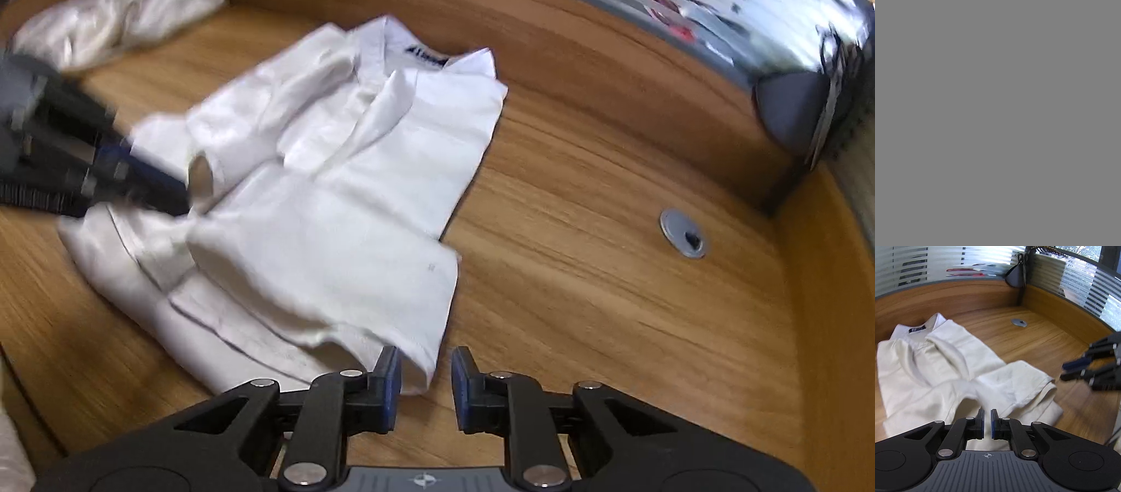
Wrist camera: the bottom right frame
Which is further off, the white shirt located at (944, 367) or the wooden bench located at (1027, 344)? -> wooden bench
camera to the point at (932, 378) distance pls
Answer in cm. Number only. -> 24.9
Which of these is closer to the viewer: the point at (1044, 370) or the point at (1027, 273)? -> point at (1044, 370)
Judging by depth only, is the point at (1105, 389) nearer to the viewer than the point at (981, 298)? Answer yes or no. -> Yes.
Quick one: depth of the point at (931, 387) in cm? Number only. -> 23.0
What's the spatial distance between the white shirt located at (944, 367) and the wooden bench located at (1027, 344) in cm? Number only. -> 24.5
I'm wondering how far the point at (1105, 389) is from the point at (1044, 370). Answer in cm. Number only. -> 18.5
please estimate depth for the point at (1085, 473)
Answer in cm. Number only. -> 3.8
